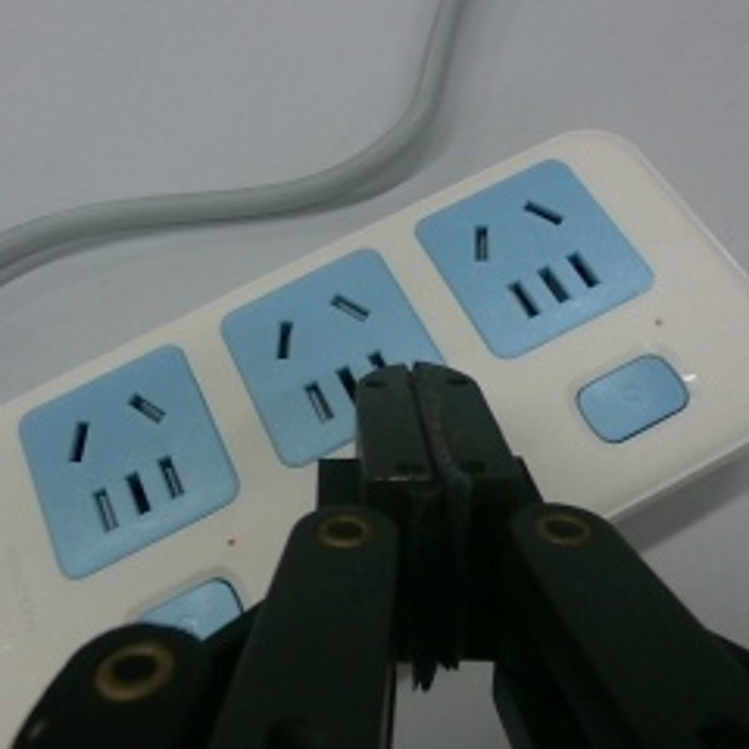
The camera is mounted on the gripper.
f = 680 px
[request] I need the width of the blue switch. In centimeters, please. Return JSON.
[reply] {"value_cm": 1.1}
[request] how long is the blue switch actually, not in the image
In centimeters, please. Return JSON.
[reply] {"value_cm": 1.8}
